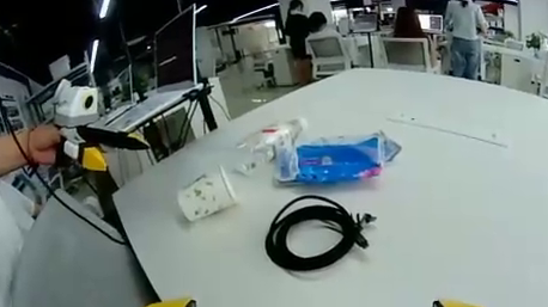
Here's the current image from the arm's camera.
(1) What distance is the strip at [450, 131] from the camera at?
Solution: around 18.5 in
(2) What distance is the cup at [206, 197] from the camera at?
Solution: around 13.5 in
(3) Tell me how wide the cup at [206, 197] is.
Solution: around 2.2 in
